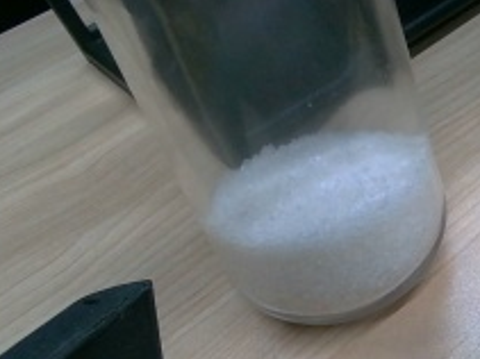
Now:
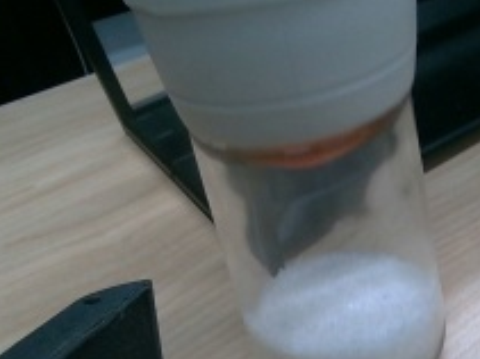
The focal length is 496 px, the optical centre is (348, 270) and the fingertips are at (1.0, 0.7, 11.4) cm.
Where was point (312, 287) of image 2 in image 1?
[278, 171]
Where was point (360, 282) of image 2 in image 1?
[334, 159]
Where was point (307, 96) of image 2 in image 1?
out of view
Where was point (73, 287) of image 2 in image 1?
[37, 223]
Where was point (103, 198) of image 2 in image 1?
[66, 129]
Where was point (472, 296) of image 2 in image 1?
[479, 177]
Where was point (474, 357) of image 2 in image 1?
out of view
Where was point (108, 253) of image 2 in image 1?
[72, 184]
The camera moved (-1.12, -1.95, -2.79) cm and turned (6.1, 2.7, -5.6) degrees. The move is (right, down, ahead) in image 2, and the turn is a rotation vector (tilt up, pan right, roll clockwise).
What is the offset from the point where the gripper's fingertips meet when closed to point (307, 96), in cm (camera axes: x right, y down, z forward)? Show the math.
In image 1: out of view, so can't triangulate
Estimated depth ≈ 9.0 cm
Right of the camera = (x - centre x) * depth / focal length = (307 - 348) * 9.0 / 496 = -0.7 cm
Down from the camera = (y - centre y) * depth / focal length = (96 - 270) * 9.0 / 496 = -3.2 cm
Offset = (right, down, depth) - fingertips = (-0.7, -3.2, 9.0) - (1.0, 0.7, 11.4) = (-1.7, -3.9, -2.4) cm
Would closing now pinch that exact spot? no
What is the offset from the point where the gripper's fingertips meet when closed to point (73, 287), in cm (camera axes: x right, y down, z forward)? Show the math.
In image 1: (37, 223)
Lens distortion: small
With the camera's turn undone = (37, 223) rotated by (-6.1, -2.7, 5.6) degrees = (10, 243)
Disparity in x = 10 - 73 = -63 px
Pixels from centre = 10 - 348 = -338 px
Depth = (focal length * move right - pixels from centre * move ahead) / disparity = (496 * (-1.12) - (-338) * (-2.79)) / (-63) = (-555.52 - 943.02) / (-63) = -1498.54 / (-63) = 23.8 cm
Right of the camera = (x - centre x) * depth / focal length = (73 - 348) * 23.8 / 496 = -13.2 cm
Down from the camera = (y - centre y) * depth / focal length = (287 - 270) * 23.8 / 496 = 0.8 cm
Offset = (right, down, depth) - fingertips = (-13.2, 0.8, 23.8) - (1.0, 0.7, 11.4) = (-14.2, 0.1, 12.4) cm
Would closing now pinch that exact spot? no
